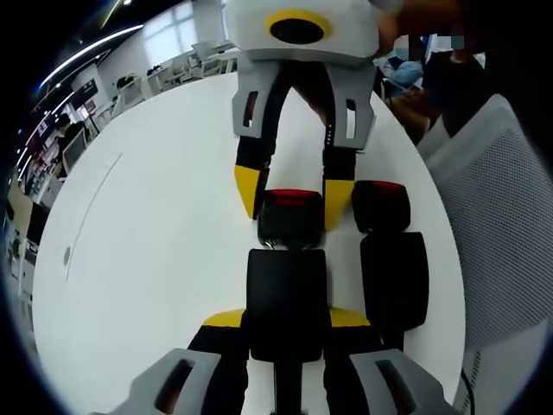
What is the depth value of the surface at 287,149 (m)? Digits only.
0.21
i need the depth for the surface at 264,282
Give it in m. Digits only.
0.11
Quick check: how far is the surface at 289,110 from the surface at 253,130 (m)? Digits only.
0.18
